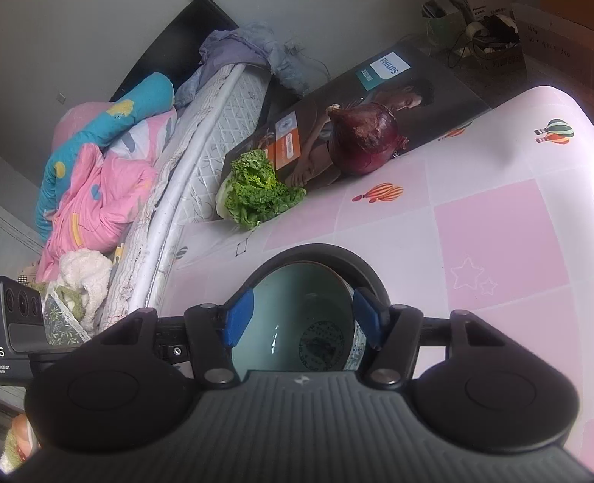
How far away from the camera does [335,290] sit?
0.224 metres

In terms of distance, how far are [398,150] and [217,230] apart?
0.352 metres

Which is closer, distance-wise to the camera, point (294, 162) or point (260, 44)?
point (294, 162)

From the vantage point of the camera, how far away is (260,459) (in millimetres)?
36

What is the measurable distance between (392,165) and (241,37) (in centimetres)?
116.3

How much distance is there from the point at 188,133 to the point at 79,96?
1730 mm

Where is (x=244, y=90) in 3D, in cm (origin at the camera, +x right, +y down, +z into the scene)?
(-22.9, -64.6, 108.3)

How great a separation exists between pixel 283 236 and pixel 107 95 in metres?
2.094

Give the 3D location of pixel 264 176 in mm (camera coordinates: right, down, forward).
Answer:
(-54, -105, 453)

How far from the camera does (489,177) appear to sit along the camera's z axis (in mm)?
207

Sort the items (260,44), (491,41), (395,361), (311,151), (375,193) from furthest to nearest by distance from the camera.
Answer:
(260,44) → (491,41) → (311,151) → (375,193) → (395,361)

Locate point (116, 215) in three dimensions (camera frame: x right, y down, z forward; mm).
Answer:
(-509, -66, 678)

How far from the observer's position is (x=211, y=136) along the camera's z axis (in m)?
0.866

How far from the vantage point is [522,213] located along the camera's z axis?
0.173 metres

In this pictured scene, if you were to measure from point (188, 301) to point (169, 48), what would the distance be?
5.217 feet

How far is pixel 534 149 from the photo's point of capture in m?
0.185

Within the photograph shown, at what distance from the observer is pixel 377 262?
0.246 meters

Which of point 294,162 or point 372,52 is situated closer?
point 294,162

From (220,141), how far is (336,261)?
811mm

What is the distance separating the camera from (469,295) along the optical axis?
0.180 meters

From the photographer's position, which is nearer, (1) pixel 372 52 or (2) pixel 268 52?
(2) pixel 268 52

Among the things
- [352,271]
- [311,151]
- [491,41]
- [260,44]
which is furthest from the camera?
[260,44]

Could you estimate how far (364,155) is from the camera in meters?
0.321
